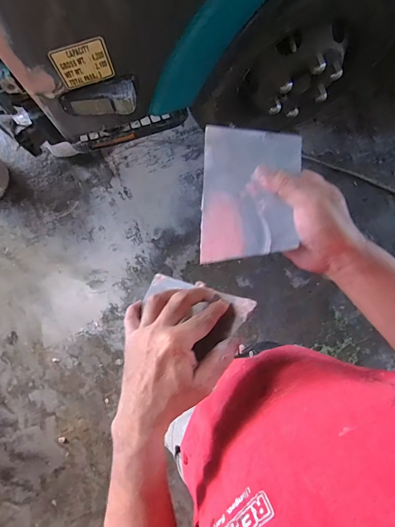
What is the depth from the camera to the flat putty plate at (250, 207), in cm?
36.1
